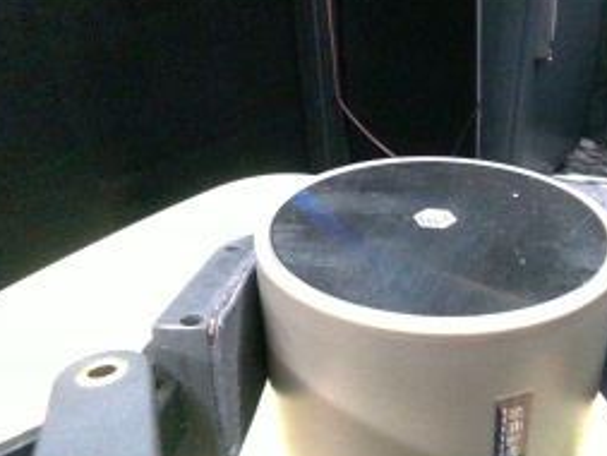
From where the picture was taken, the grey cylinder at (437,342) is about 0.063 metres away.
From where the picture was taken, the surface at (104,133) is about 1.234 metres away.
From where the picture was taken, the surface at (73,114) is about 1.182 metres away.
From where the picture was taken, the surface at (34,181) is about 1.191 metres away.
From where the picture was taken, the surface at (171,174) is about 1.357 metres away.
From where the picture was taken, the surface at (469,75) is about 1.242 metres away.
